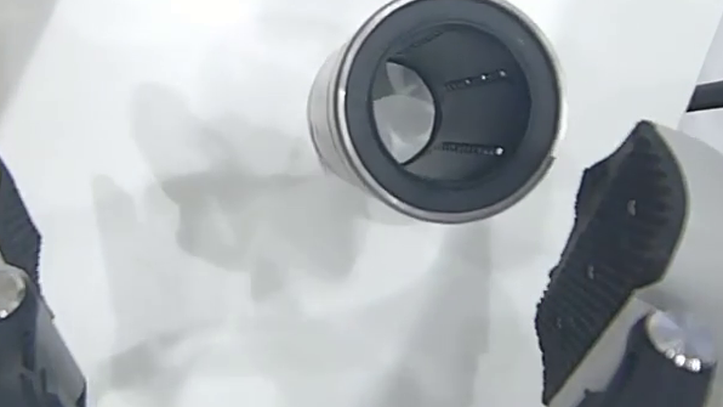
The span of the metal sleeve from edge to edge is 5.1cm.
